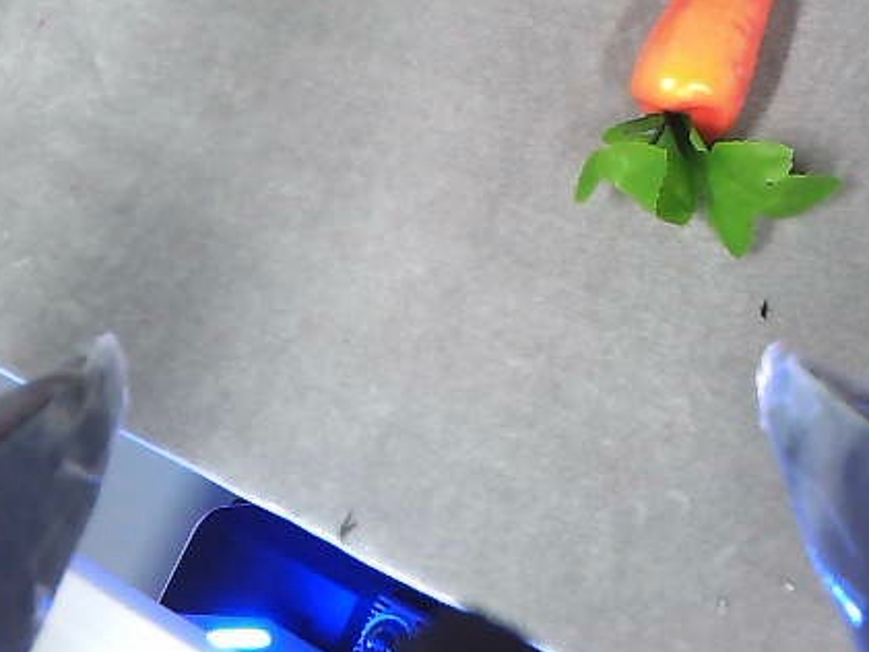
With depth held fixed, what translation aligns the gripper with the carrot at [696, 60] in meters? A rough figure will do. Just 0.08 m right and 0.00 m up.
how far do the fingers have to go forward to get to the carrot at [696, 60]
I need it in meters. A rough figure will do. 0.19 m more.
